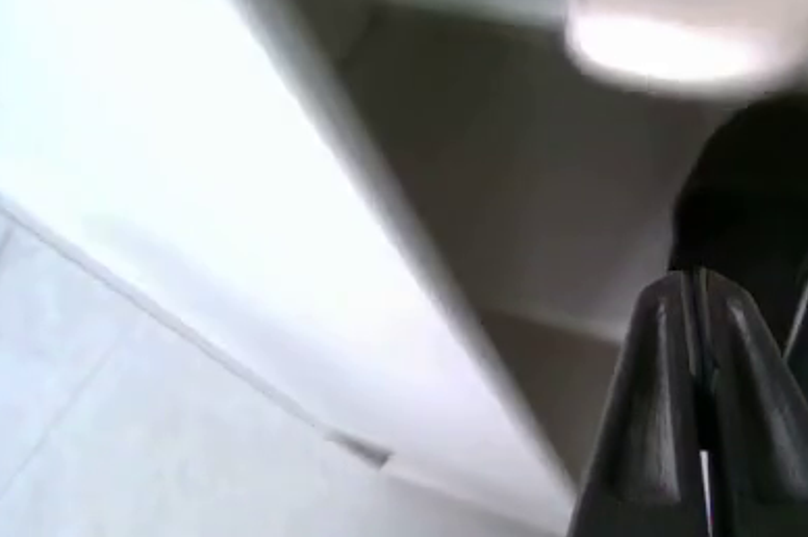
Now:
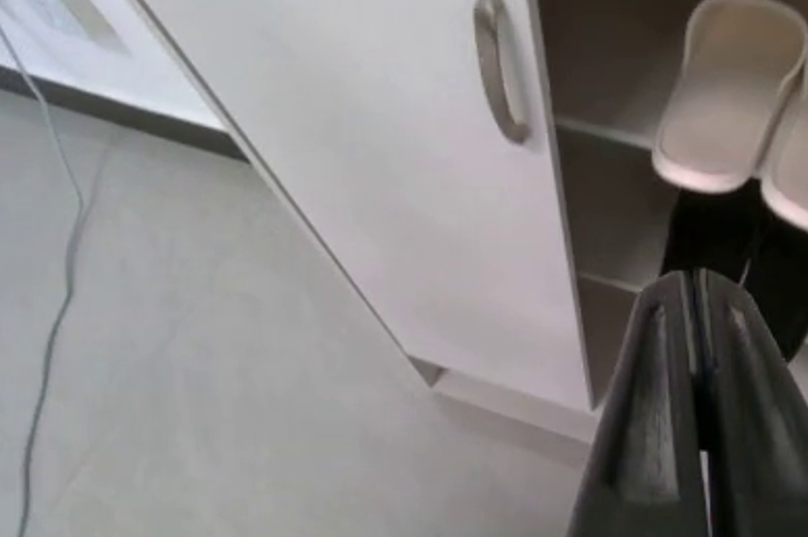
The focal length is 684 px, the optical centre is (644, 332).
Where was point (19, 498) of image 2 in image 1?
out of view
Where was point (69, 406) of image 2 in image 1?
out of view
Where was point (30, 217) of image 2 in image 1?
out of view
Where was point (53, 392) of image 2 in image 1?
out of view
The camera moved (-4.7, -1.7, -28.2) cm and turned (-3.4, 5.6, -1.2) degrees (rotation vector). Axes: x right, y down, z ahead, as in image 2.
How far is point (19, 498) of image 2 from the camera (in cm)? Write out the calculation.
Match in image 1: out of view, so can't triangulate
Estimated depth ≈ 102.6 cm
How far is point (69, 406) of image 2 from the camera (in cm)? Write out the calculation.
Match in image 1: out of view, so can't triangulate
Estimated depth ≈ 105.4 cm
